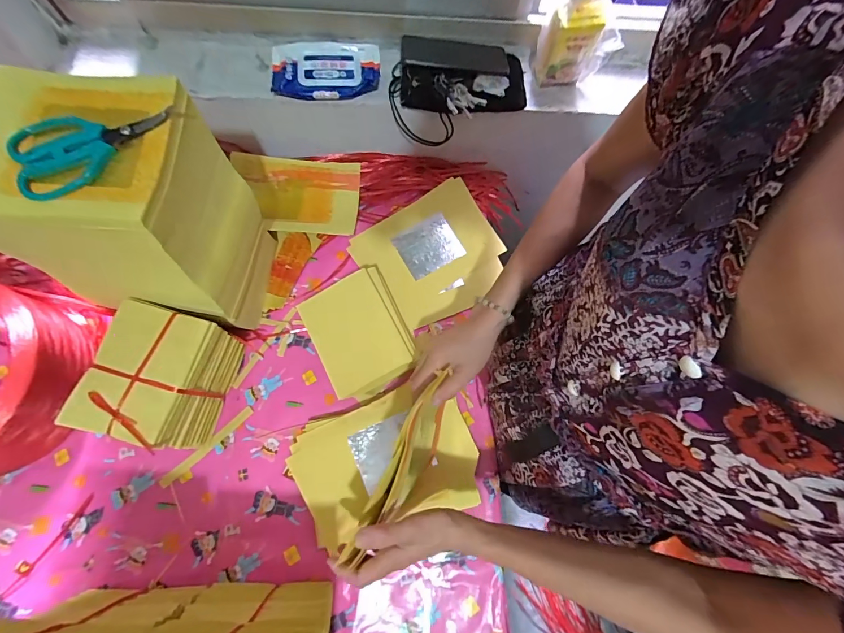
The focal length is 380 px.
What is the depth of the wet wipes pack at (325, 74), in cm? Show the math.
Edges: (271, 71), (380, 71)
Physical size across the line of sight ≈ 17.6 cm
Apparent size = 380 - 271 = 109 px
Depth = focal length × physical size / apparent size = 380 × 17.6 / 109 = 61.4 cm
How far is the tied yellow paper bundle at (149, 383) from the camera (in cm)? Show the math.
Edges: (84, 373), (221, 410)
Physical size across the line of sight ≈ 19.9 cm
Apparent size = √((221 - 84)² + (410 - 373)²) = 142 px
Depth = focal length × physical size / apparent size = 380 × 19.9 / 142 = 53.3 cm
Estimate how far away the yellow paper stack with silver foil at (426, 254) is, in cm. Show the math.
Edges: (356, 264), (471, 194)
Physical size across the line of sight ≈ 23.9 cm
Apparent size = √((471 - 356)² + (264 - 194)²) = 135 px
Depth = focal length × physical size / apparent size = 380 × 23.9 / 135 = 67.3 cm
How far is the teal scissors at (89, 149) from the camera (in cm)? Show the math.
Edges: (13, 160), (170, 108)
Physical size across the line of sight ≈ 16.0 cm
Apparent size = √((170 - 13)² + (160 - 108)²) = 165 px
Depth = focal length × physical size / apparent size = 380 × 16.0 / 165 = 36.8 cm
